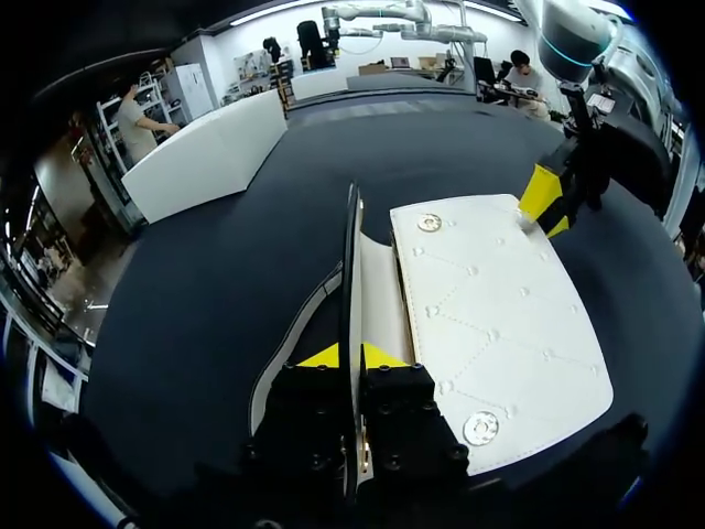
[INFO] the bag at (497, 321) z-depth (cm): 11.6
[INFO] Euclidean the bag at (497, 321)–the metal studs at (480, 429) (cm): 6.4
[INFO] the metal studs at (480, 429) depth from viewpoint (cm): 8.1
[INFO] more remote of point (274, 240) and point (467, 125): point (467, 125)
[INFO] measured depth of point (181, 368) (cm): 17.6
[INFO] point (187, 119) camera depth (cm): 268.7
